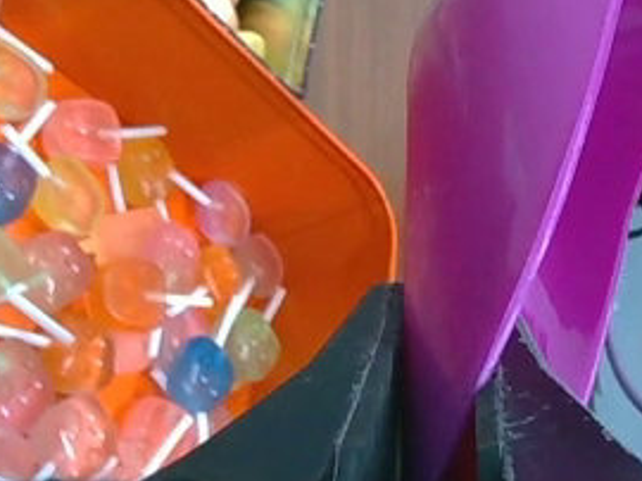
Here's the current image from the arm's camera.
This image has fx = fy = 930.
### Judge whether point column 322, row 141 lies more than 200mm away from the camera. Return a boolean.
true

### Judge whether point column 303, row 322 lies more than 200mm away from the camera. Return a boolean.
true

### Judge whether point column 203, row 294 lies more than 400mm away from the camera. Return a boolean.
false

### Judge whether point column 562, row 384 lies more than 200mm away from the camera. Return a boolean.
false

